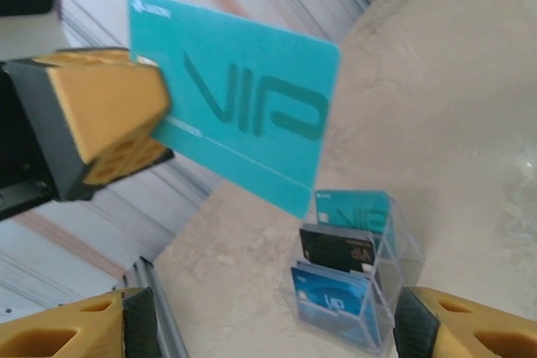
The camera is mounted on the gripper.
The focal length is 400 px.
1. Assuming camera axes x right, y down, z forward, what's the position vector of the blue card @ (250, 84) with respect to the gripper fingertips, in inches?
(-0.3, -2.2, 0.9)
